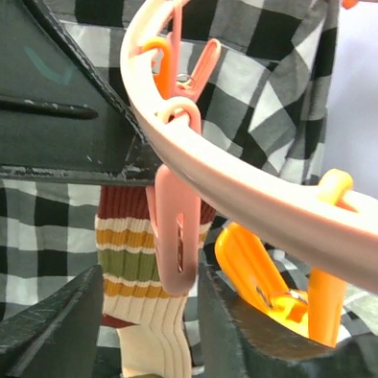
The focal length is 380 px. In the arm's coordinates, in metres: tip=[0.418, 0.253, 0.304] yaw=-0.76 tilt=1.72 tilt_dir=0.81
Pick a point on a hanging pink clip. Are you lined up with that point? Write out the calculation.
Hanging pink clip: at (178, 241)
Spot straight below the gripper: (147, 275)
Error right in the picture ≈ 0.013 m
Error up in the picture ≈ -0.003 m
Picture right, in the arm's axes = (cos(yaw), sin(yaw)) = (cos(-0.76), sin(-0.76)) = (0.725, -0.689)
Picture up, in the arm's axes = (-sin(yaw), cos(yaw)) = (0.689, 0.725)
Move = error right × picture right + error up × picture up = 0.013 × (0.725, -0.689) + (-0.003) × (0.689, 0.725) = (0.007, -0.011) m
Target = tip + move = (0.418, 0.253) + (0.007, -0.011) = (0.425, 0.242) m
Distance to move = √(0.007² + (-0.011)²) = 0.013 m
Lined up (within 0.02 m)? 0.013 < 0.02, so yes
